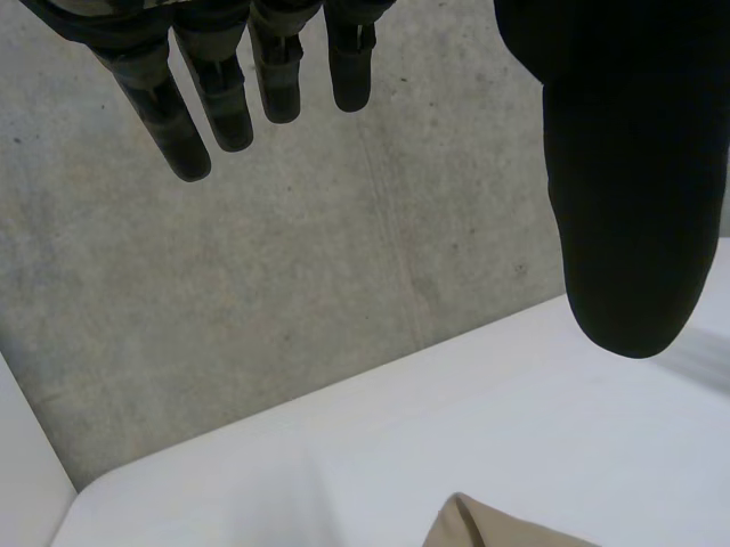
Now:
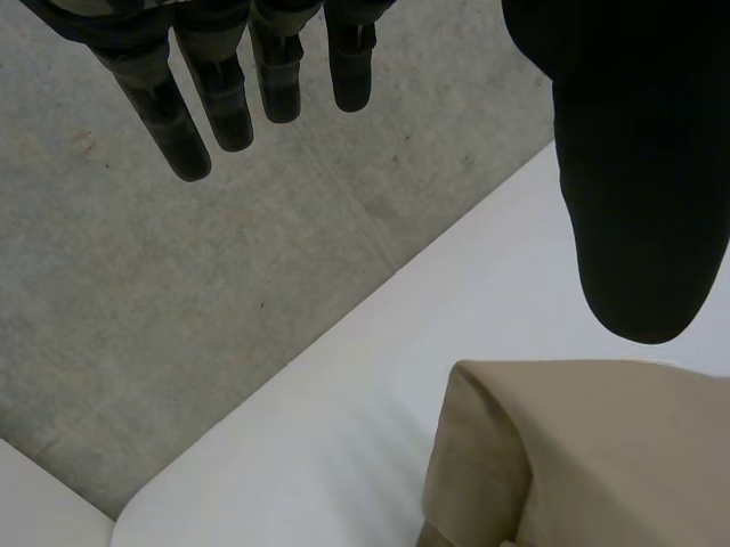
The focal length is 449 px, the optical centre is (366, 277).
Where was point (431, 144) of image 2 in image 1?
[493, 244]
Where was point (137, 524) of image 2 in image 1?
[98, 505]
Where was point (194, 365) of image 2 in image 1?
[206, 371]
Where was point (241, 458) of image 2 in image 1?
[217, 478]
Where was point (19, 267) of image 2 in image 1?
[93, 232]
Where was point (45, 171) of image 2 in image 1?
[148, 158]
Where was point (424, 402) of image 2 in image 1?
[410, 493]
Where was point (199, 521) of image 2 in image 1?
[157, 526]
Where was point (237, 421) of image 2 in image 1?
[225, 439]
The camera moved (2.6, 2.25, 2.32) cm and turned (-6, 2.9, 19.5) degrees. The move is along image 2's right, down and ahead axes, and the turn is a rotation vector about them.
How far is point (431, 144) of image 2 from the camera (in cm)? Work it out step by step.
Match in image 1: (493, 244)
Lens distortion: small
Corrected for the turn = (493, 244) rotated by (6, -2.9, -19.5) degrees = (445, 161)
Shift in y = 161 − 144 = 17 px
Pixels from centre = 161 − 277 = -116 px
Depth = (focal length × move down − pixels from centre × move ahead) ÷ shift = (449 × 2.25 − (-116) × 2.32) ÷ 17 = (1010.25 − (-269.12)) ÷ 17 = 1279.37 ÷ 17 = 75.3 cm
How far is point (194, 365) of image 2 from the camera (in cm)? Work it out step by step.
Match in image 1: (206, 371)
Lens distortion: small
Corrected for the turn = (206, 371) rotated by (6, -2.9, -19.5) degrees = (217, 376)
Shift in x = 217 − 194 = 23 px
Pixels from centre = 217 − 366 = -149 px
Depth = (focal length × move right − pixels from centre × move ahead) ÷ shift = (449 × 2.6 − (-149) × 2.32) ÷ 23 = (1167.4 − (-345.68)) ÷ 23 = 1513.08 ÷ 23 = 65.8 cm
